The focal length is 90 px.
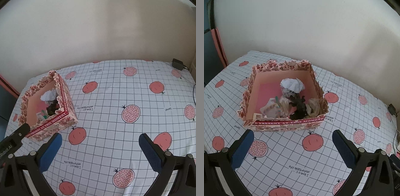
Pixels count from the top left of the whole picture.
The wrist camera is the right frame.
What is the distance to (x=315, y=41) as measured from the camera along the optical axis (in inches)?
19.30

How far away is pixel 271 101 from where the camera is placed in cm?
29.1

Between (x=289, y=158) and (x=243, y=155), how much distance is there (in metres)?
0.221

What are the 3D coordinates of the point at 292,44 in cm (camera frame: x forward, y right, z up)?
(56.3, -6.0, 37.2)

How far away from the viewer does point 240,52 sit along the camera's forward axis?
82.4 cm

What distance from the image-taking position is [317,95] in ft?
1.008

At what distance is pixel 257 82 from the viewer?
0.360 m

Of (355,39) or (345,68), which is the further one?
(345,68)

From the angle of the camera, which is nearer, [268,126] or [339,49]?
[268,126]

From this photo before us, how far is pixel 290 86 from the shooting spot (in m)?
0.319

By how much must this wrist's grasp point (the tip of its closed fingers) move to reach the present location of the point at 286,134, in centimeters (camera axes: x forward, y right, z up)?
(16.0, -3.6, -7.8)

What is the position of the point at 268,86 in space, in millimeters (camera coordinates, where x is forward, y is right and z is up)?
(393, -147, 51)

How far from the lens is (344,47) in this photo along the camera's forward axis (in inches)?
17.13

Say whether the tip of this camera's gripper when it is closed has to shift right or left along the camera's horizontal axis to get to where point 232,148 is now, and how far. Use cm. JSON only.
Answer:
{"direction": "left", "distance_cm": 4.6}

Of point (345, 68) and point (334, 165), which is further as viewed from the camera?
point (345, 68)

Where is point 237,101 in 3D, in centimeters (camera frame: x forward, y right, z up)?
(33.7, -28.2, -1.0)

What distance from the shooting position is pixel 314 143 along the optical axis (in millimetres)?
279

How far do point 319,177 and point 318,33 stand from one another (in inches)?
26.24

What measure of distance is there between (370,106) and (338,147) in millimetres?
466

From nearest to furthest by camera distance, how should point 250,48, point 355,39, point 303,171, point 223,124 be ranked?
point 303,171
point 223,124
point 355,39
point 250,48

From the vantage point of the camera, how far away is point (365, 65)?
438mm

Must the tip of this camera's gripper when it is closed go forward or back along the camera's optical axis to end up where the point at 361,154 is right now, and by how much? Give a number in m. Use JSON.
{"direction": "back", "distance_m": 0.069}

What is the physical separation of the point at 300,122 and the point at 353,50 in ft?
1.608

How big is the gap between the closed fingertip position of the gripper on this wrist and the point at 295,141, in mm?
179

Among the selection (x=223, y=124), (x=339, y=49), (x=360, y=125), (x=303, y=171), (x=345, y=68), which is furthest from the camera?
(x=345, y=68)

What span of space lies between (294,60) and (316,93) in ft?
1.131

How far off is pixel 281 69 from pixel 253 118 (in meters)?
0.222
